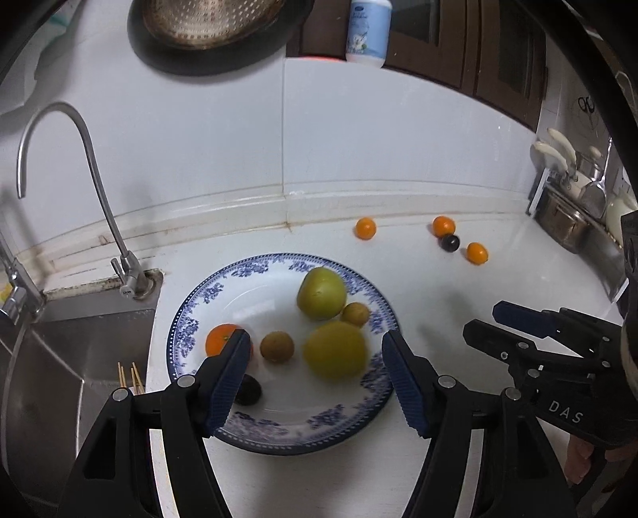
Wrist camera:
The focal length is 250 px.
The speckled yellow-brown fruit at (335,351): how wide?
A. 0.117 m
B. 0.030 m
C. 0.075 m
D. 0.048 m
D
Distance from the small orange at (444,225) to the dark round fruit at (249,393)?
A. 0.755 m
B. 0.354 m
B
